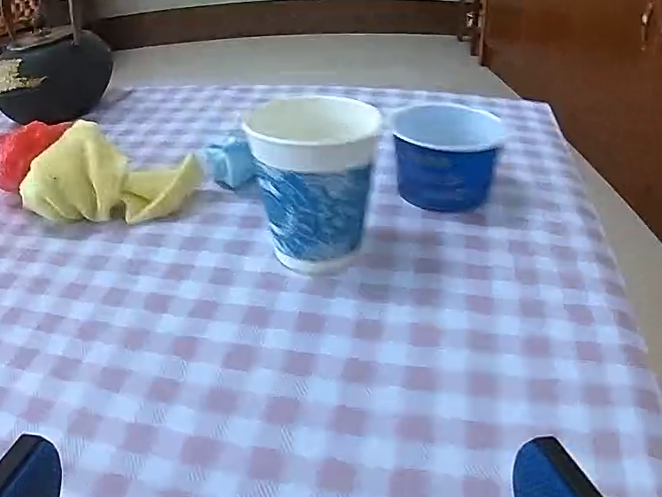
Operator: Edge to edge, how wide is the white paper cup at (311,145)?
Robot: 2.3 in
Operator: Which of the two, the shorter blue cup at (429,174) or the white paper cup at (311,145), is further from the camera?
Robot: the shorter blue cup
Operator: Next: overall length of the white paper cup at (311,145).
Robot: 4.0 in
